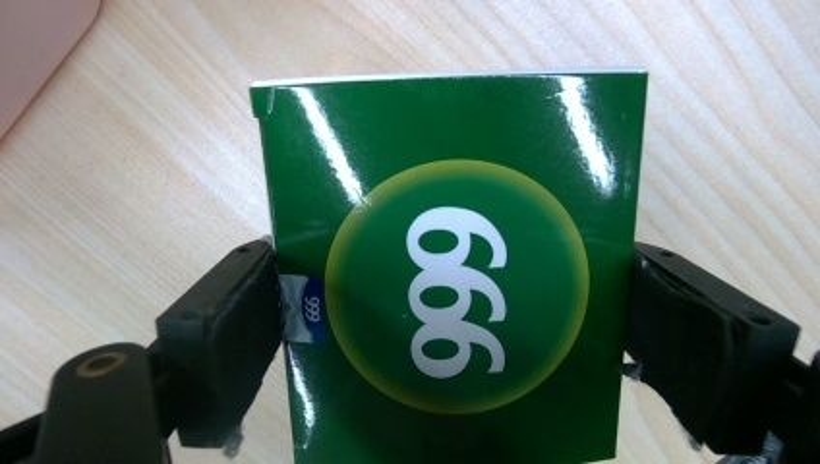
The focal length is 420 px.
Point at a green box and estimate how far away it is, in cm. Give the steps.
Pixel: (453, 178)
Endpoints: (280, 275), (628, 265)
Size in the image = sqrt((628 - 280)^2 + (275 - 265)^2) = 348 px
Physical size ≈ 7.0 cm
Distance from the camera = focal length * physical size / size in the image = 420 * 7.0 / 348 = 8.4 cm
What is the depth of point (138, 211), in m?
0.160
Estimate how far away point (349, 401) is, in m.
0.089
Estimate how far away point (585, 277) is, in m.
0.083
